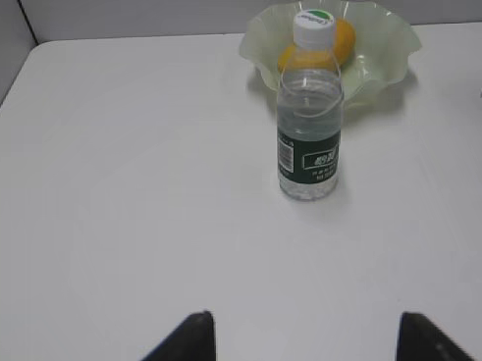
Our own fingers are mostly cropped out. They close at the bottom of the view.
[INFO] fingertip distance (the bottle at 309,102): 12 inches
